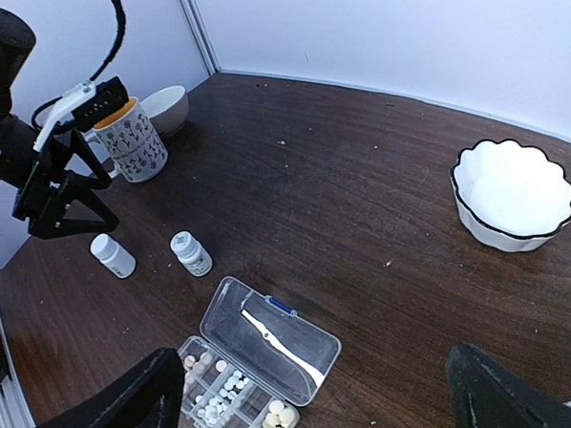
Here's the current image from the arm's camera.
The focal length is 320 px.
1. To bring the box at (x=283, y=355) to the white round cap at (x=102, y=246), is the motion to the right or to the left in the image?
Left
2. When the smooth white bottle at (x=189, y=251) is moved to the box at (x=283, y=355), is the motion up or down in the image?
Down
3. Which direction in the image should the smooth white bottle at (x=189, y=251) move to be in line with the gripper? Say right or left.
Right
4. On screen, must the white round cap at (x=102, y=246) move down or up to reach the box at (x=283, y=355)?
Down
